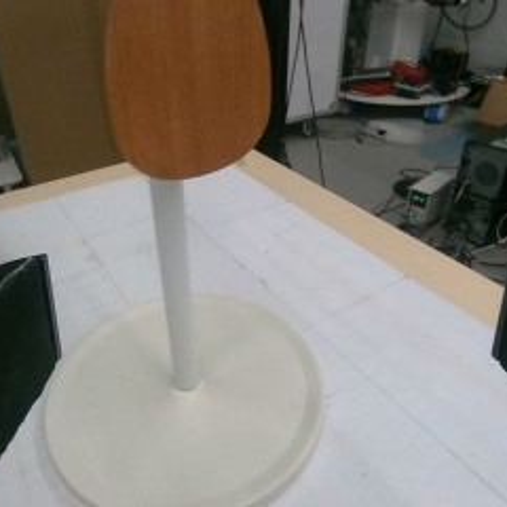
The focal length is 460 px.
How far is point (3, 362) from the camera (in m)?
0.072
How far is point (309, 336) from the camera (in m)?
0.400
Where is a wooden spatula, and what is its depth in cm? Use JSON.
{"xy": [186, 45], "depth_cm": 18.6}
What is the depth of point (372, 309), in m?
0.428
